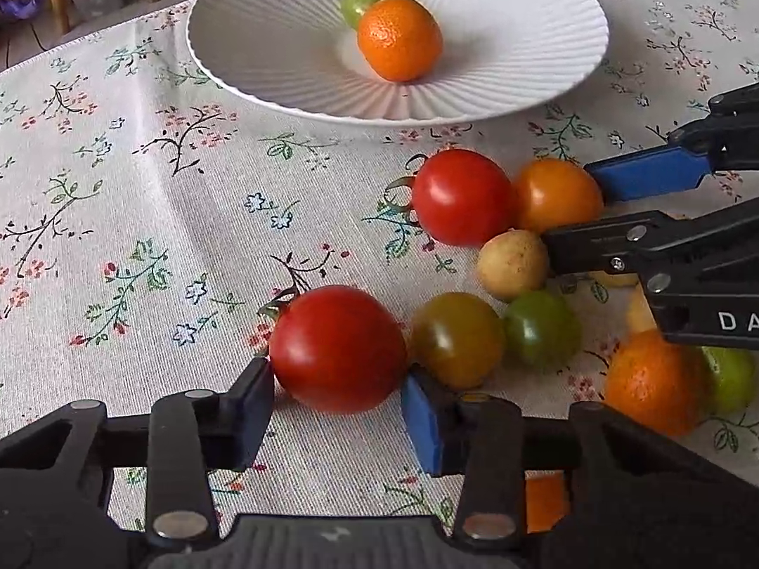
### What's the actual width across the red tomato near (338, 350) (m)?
approx. 0.038m

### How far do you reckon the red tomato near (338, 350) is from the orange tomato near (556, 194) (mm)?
approx. 96mm

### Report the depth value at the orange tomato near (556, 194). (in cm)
approx. 17.2cm

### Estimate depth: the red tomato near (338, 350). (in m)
approx. 0.138m

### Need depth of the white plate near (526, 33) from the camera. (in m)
approx. 0.237m

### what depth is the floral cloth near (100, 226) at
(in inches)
approx. 8.3in

